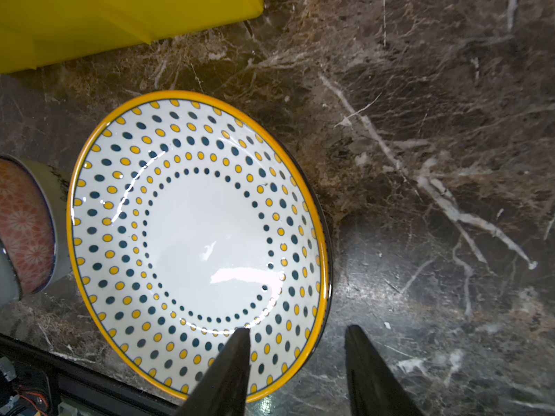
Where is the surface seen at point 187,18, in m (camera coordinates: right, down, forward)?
(-0.063, -0.127, 0.172)

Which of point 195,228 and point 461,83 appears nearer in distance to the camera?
point 461,83

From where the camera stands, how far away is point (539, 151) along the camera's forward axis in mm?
117

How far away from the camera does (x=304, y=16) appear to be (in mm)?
157

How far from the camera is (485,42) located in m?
0.120

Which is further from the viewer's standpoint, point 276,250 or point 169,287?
point 169,287

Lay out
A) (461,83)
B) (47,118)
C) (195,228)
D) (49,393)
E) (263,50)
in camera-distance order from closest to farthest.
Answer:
(461,83)
(263,50)
(195,228)
(47,118)
(49,393)

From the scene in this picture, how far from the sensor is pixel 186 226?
195mm

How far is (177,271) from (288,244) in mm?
102

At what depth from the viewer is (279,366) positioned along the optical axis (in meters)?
0.157

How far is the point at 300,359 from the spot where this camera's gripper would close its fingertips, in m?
0.063

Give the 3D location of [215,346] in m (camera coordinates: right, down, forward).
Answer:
(-0.049, 0.106, 0.198)

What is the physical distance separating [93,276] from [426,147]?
0.880 ft

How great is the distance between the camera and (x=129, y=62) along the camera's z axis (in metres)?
0.223

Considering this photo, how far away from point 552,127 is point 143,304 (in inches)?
12.21

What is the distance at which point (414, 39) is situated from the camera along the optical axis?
0.134 m

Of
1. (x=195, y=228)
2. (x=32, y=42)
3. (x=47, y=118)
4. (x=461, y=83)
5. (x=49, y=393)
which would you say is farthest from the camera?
(x=49, y=393)

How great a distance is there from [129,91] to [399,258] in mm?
267

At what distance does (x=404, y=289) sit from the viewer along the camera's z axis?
155 millimetres

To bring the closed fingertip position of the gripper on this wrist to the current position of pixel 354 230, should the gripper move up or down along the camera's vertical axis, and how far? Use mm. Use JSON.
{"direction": "up", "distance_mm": 34}

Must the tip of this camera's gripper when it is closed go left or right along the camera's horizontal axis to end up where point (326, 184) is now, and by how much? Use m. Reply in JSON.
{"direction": "right", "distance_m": 0.029}

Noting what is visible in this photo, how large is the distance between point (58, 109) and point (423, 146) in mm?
355

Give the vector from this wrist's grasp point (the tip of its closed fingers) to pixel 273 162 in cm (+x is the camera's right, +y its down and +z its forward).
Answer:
(-0.9, -7.5, 4.6)

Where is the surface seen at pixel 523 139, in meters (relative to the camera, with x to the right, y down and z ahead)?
(0.139, -0.036, 0.119)

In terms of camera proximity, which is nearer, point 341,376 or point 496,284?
point 496,284

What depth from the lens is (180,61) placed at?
20.2cm

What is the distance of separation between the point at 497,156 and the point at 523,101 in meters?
0.029
